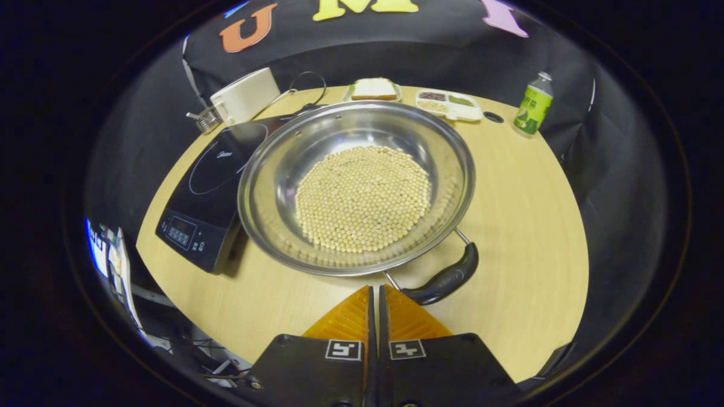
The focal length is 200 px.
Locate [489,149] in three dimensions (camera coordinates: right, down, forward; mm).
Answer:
(238, -121, 298)

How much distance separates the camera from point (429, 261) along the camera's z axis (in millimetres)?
205

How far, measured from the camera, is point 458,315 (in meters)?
0.160

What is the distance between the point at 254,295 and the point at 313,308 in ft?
0.295

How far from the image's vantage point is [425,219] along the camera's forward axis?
0.210 meters

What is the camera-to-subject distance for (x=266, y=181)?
0.245 metres

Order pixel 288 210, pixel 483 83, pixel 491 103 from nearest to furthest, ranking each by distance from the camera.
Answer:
pixel 288 210
pixel 491 103
pixel 483 83

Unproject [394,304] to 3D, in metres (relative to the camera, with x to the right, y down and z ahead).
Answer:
(0.020, 0.074, 0.108)

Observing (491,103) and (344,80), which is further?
(344,80)

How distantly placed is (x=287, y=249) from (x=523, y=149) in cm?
46.5

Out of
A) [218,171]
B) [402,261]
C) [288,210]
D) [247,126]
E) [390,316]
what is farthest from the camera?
[247,126]

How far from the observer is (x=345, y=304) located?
0.367 feet

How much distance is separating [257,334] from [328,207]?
0.222 meters

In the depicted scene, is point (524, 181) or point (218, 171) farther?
point (218, 171)

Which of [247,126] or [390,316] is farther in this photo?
[247,126]

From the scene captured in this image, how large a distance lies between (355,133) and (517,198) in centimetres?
28.1

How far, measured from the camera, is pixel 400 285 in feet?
0.634

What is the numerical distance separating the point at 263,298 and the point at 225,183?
206mm

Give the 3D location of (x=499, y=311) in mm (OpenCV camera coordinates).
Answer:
(157, 141, 148)

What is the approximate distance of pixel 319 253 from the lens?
7.75 inches

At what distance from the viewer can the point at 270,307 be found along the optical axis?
0.193m

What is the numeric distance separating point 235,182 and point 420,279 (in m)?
0.301

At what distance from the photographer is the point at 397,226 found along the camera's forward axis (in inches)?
8.52
